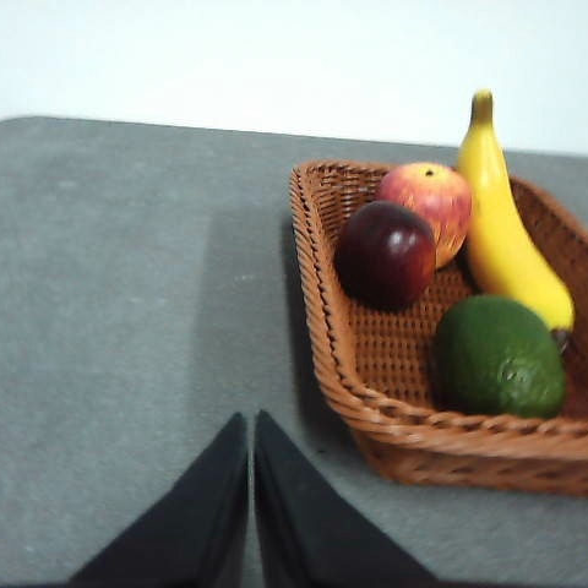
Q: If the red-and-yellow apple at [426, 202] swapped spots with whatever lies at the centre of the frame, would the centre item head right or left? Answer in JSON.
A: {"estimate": "right"}
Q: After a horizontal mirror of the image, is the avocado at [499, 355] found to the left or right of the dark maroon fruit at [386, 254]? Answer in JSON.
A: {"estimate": "left"}
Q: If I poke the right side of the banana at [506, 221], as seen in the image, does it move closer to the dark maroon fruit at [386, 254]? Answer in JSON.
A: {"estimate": "yes"}
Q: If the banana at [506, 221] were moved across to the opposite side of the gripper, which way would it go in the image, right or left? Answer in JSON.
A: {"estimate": "left"}
